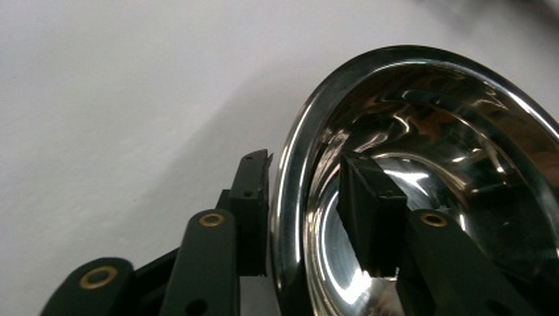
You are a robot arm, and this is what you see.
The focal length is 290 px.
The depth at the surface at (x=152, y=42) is 12.3 centimetres.
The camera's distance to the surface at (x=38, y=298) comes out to 8.5 centimetres.
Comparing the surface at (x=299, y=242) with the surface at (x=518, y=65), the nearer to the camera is the surface at (x=299, y=242).
